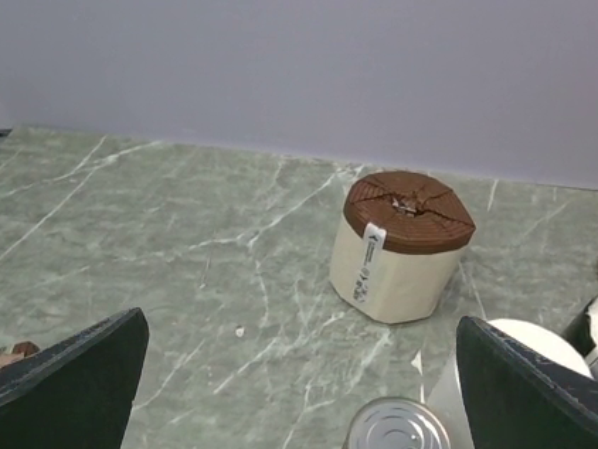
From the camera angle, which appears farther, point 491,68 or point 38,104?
point 38,104

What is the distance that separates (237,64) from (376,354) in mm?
358

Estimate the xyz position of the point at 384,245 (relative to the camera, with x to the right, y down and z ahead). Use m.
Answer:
(0.077, 0.019, 0.493)

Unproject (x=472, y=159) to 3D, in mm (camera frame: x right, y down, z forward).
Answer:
(226, -84, 717)

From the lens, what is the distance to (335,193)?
27.04 inches

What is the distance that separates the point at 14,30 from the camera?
628 mm

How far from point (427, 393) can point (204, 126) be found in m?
0.421

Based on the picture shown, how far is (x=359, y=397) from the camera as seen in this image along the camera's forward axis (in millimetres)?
504

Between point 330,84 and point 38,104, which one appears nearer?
point 330,84

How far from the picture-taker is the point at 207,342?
1.743ft

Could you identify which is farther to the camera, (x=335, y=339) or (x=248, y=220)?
(x=248, y=220)

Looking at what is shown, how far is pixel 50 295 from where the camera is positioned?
21.85 inches

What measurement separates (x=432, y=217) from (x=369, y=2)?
23.8 cm

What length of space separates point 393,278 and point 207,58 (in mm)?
330

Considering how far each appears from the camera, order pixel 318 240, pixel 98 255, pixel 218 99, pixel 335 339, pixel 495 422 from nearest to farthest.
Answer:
pixel 495 422 < pixel 335 339 < pixel 98 255 < pixel 318 240 < pixel 218 99

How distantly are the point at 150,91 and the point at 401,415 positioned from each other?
48.6 centimetres

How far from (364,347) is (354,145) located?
284mm

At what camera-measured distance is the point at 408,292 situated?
0.525m

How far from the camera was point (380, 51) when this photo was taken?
621 millimetres

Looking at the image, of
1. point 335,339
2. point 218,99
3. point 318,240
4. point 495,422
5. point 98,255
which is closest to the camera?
point 495,422

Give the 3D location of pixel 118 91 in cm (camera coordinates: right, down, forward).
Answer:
(-21.6, -15.9, 68.2)

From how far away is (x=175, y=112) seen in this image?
2.296 feet

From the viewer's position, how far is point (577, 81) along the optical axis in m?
0.626
